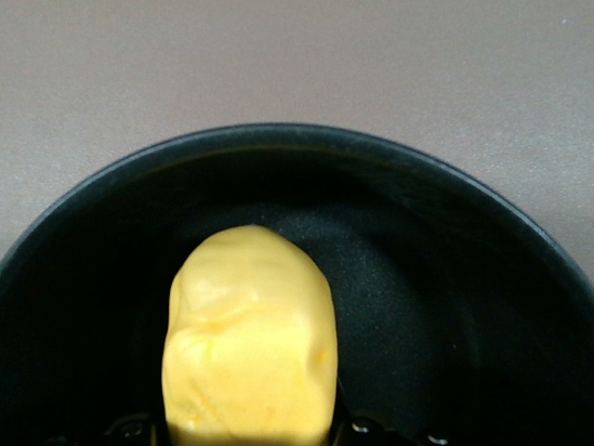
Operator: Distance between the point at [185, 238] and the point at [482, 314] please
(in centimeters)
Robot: 11.2 centimeters
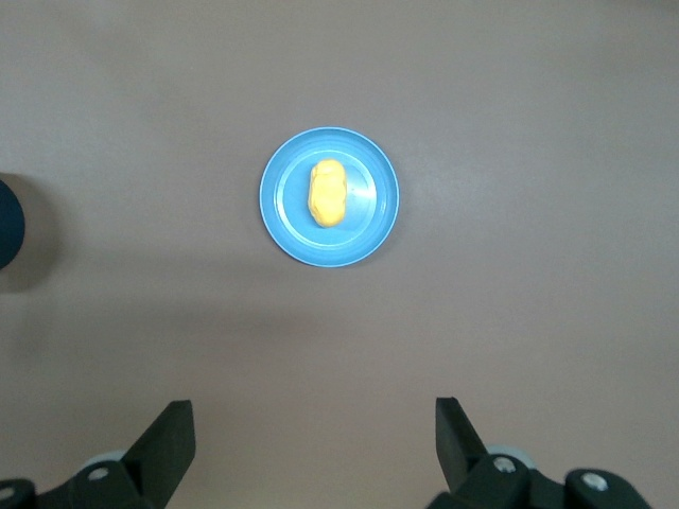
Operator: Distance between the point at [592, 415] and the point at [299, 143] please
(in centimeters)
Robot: 61.2 centimeters
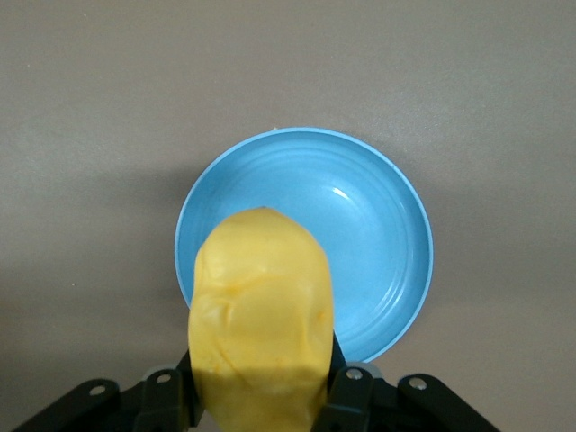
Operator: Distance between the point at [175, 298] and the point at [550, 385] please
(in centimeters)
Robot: 32.6 centimeters
